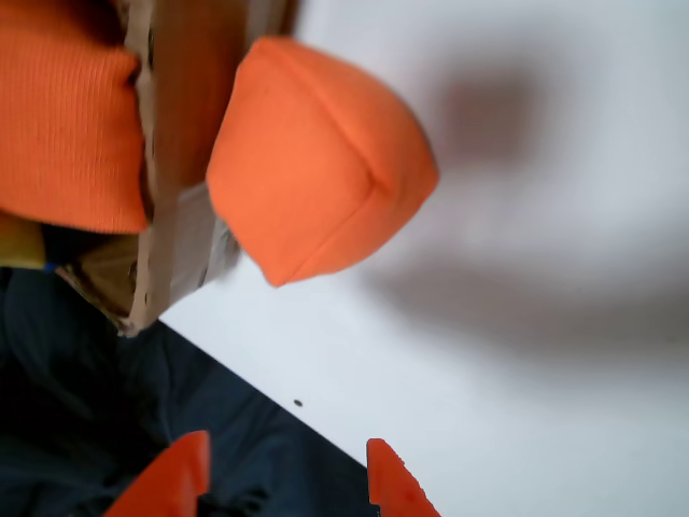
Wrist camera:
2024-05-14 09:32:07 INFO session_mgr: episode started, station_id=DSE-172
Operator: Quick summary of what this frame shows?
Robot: A faceted orange fabric object sits over a white surface beside a cardboard box with more fabric inside, with dark cloth at the lower left and orange gripper tips at the bottom edge.
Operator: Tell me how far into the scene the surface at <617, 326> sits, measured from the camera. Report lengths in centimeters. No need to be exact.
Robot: 12 cm
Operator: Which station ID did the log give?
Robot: The station ID in the log is DSE-172.
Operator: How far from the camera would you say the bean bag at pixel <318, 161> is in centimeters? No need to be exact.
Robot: 9 cm
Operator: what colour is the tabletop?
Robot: The tabletop is white.
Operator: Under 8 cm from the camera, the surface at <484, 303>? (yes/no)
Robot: no
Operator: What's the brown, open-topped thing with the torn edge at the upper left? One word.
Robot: Box
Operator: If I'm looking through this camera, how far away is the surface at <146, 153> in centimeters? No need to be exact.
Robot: 9 cm
